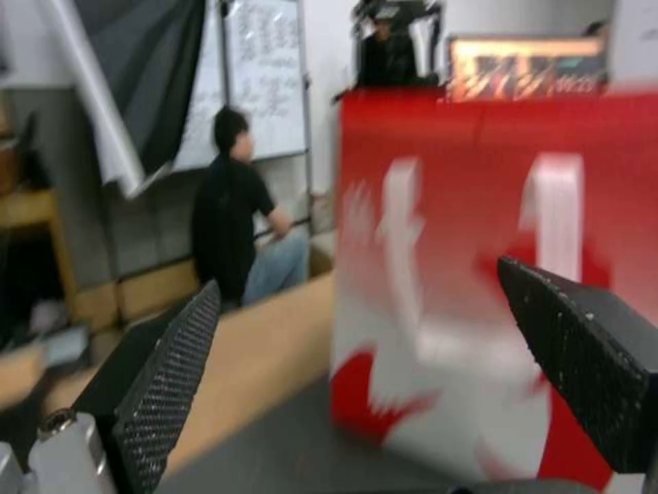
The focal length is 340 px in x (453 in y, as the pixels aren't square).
the spot at pixel (238, 172) depth value: 167.0 cm
the spot at pixel (372, 442) range from camera: 37.8 cm
the spot at pixel (295, 81) distance from lens: 255.2 cm
closest between the spot at pixel (128, 112) and the spot at pixel (241, 335): the spot at pixel (241, 335)
the spot at pixel (427, 342) camera depth: 30.7 cm
dist the spot at pixel (352, 228) to the spot at pixel (372, 442): 18.6 cm
depth of the spot at pixel (352, 228): 34.4 cm
